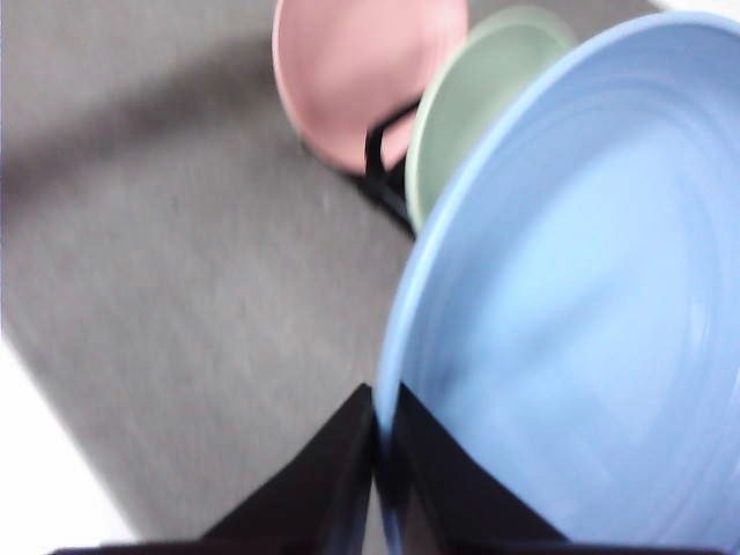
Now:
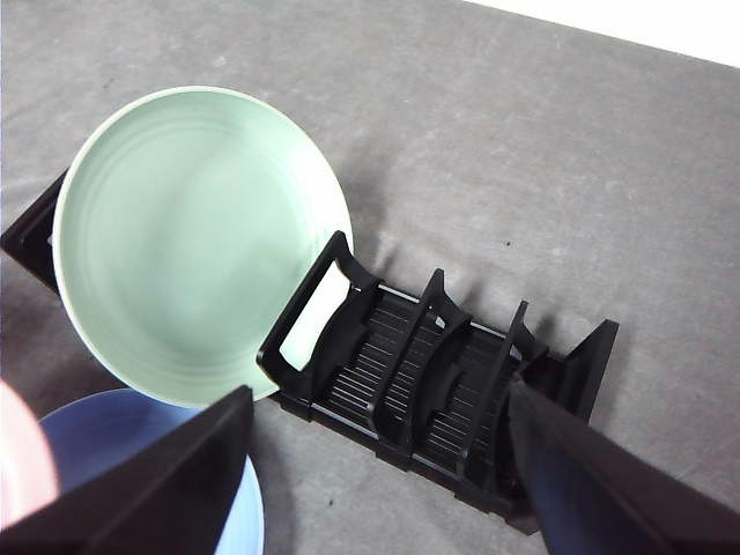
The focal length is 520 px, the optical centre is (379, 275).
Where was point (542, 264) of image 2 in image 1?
hidden
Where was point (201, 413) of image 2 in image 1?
on the gripper
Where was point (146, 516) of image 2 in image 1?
on the gripper
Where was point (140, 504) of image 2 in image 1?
on the gripper
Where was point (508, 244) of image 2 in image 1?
hidden
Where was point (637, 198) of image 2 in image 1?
out of view
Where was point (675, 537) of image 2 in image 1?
on the gripper
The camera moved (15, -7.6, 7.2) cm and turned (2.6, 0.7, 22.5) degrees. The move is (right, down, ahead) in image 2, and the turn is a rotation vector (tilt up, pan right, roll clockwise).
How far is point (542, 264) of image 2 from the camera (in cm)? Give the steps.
Same point in image 1: hidden, so can't triangulate
Depth by eye ≈ 42.5 cm
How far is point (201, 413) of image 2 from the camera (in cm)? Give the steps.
Same point in image 1: it moves with the camera, so can't triangulate
Depth by eye ≈ 10.5 cm
